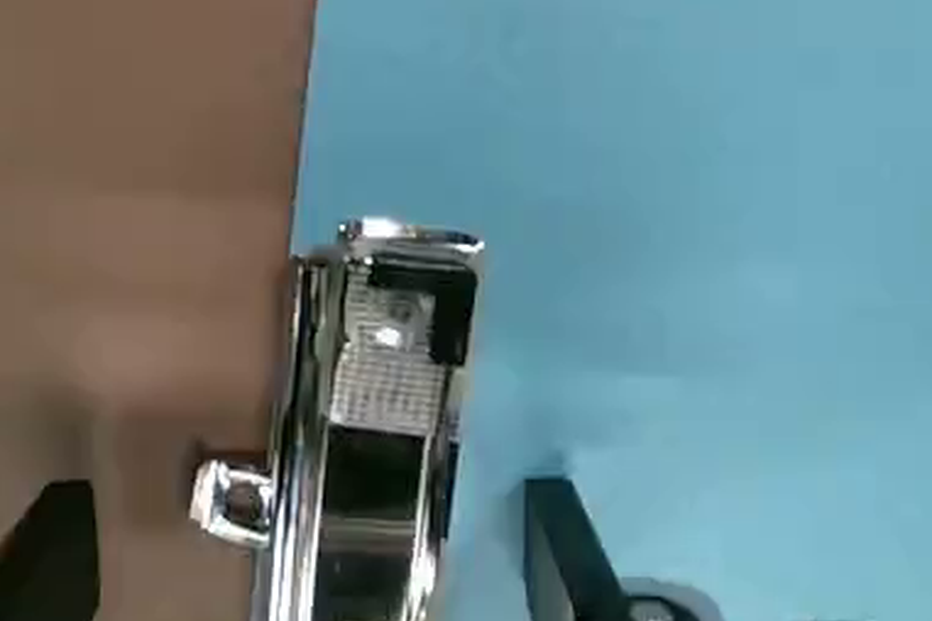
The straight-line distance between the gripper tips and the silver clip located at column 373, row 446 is 22 mm.
